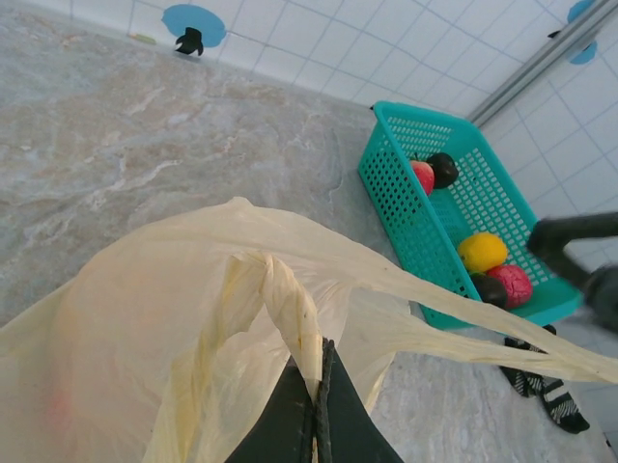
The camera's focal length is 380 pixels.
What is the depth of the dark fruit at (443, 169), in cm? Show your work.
Physical size ≈ 5.7 cm
Edge pixels: (438, 154), (448, 185)
Size in the image = √((448 - 438)² + (185 - 154)²) = 33 px
Distance = focal length · physical size / size in the image = 380 · 5.7 / 33 = 65.6 cm
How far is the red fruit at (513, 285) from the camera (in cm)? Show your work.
Physical size ≈ 6.3 cm
Edge pixels: (501, 265), (524, 303)
Size in the image = √((524 - 501)² + (303 - 265)²) = 44 px
Distance = focal length · physical size / size in the image = 380 · 6.3 / 44 = 54.4 cm
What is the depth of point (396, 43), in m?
0.657
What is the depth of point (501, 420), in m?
0.485
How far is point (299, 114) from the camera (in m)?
0.613
